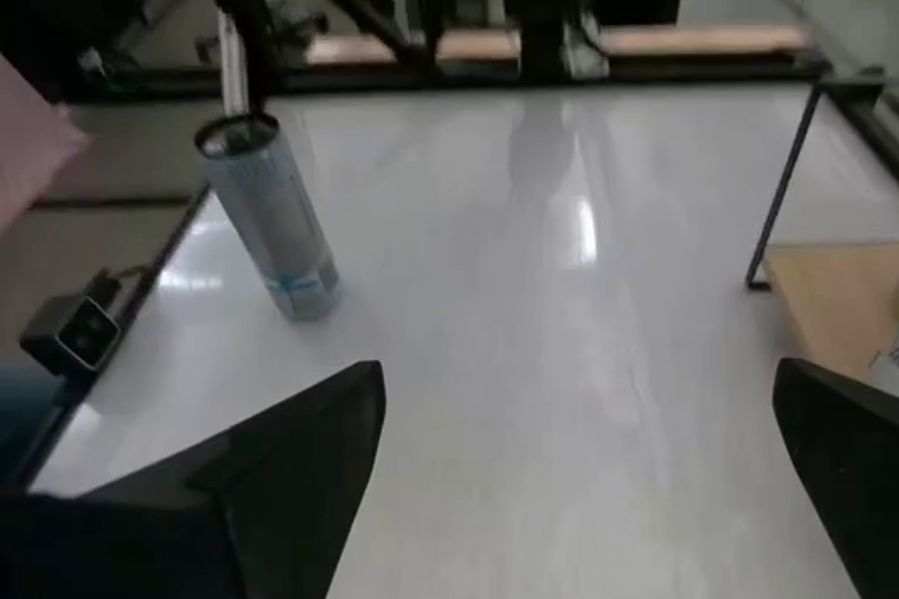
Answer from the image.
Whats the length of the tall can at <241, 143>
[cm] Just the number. 16.1
